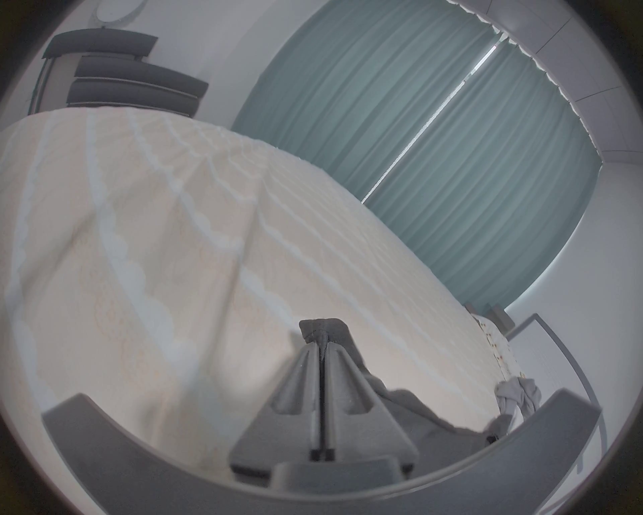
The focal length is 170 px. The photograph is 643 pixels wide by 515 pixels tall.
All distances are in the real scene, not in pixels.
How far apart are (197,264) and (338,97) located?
176.9 centimetres

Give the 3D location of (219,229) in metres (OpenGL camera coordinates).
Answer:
(-0.087, 0.024, -0.135)

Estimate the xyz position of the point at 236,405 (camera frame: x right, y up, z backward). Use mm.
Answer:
(-39, -69, -60)

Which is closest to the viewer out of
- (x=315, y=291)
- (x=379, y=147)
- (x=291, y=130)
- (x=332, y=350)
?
(x=332, y=350)

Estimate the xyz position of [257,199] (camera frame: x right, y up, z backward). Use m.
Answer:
(-0.083, 0.076, -0.213)

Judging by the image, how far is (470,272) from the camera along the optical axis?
1222 mm

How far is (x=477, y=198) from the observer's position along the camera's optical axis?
3.400 feet

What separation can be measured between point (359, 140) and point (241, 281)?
153.9 cm

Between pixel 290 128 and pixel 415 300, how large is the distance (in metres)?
1.77

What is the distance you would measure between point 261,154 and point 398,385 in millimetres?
525

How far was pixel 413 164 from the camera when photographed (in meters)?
1.15

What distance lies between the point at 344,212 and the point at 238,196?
0.33m

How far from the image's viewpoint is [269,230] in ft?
0.60

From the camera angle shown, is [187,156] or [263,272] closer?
[263,272]

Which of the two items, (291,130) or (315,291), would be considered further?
(291,130)

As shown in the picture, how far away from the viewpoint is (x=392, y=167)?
121.8 centimetres

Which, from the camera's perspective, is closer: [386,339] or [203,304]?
[203,304]

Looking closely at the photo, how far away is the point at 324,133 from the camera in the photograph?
1.32 meters

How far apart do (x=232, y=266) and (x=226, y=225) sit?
48mm

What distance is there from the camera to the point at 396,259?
0.49 meters

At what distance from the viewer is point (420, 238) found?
4.236ft

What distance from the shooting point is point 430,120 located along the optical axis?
38.92 inches

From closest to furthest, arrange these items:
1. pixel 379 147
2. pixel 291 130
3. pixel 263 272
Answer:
pixel 263 272 → pixel 379 147 → pixel 291 130
